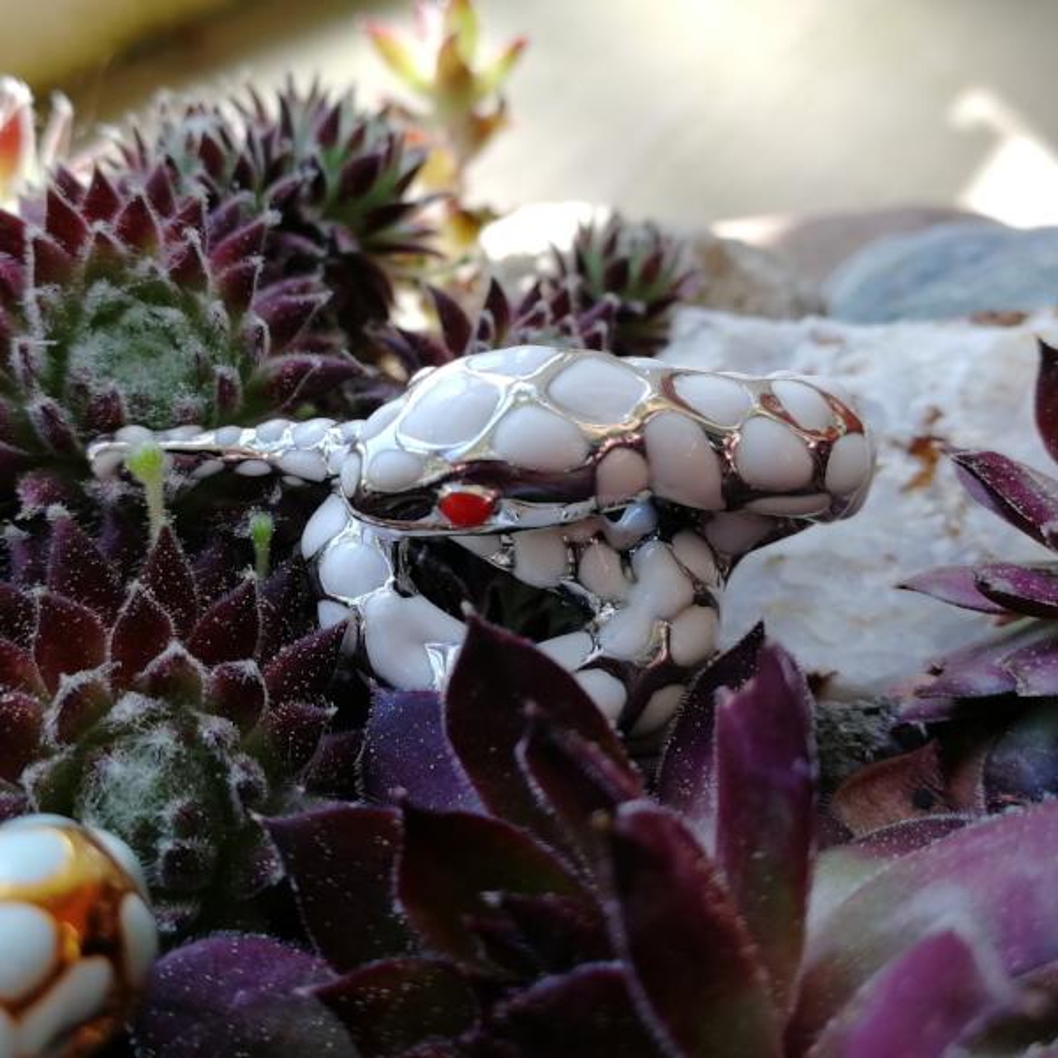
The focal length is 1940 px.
Is the succulent plant at (304, 187) nearer to the camera than the purple succulent leaf at (769, 808), or the other way round?
the purple succulent leaf
Is the point at (312, 230) nearer to the camera than the point at (307, 469), or the other way round?
the point at (307, 469)
Is the point at (653, 549) nearer to the camera than the point at (291, 251), or the other way round?
the point at (653, 549)
Distance between the succulent plant at (304, 187) and the purple succulent leaf at (769, 808) please
No need to be exact.
73 millimetres
Work out how far the point at (307, 469) is from the point at (312, 230). No need to be exact.
36 millimetres
